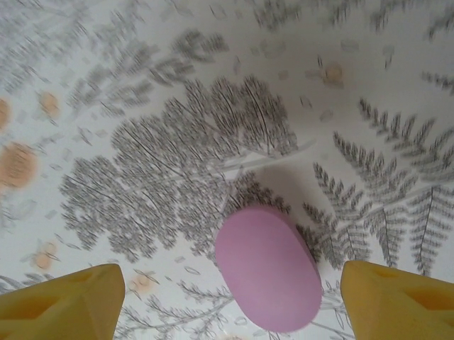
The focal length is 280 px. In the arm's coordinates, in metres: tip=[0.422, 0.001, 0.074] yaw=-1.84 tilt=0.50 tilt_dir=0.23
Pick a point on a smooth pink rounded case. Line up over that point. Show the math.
Smooth pink rounded case: pixel (264, 258)
Going straight down, the gripper lands at: (248, 251)
Gap right in the picture ≈ 0.007 m
Gap up in the picture ≈ -0.002 m
Picture right, in the arm's axes = (cos(yaw), sin(yaw)) = (cos(-1.84), sin(-1.84)) = (-0.266, -0.964)
Picture up, in the arm's axes = (-sin(yaw), cos(yaw)) = (0.964, -0.266)
Move = gap right · picture right + gap up · picture up = 0.007 · (-0.266, -0.964) + (-0.002) · (0.964, -0.266) = (-0.004, -0.006) m
New position = tip + move = (0.422, 0.001) + (-0.004, -0.006) = (0.418, -0.005) m
Distance to move = √((-0.004)² + (-0.006)²) = 0.007 m
Lined up before the move (within 0.02 m)? 0.007 < 0.02, so yes
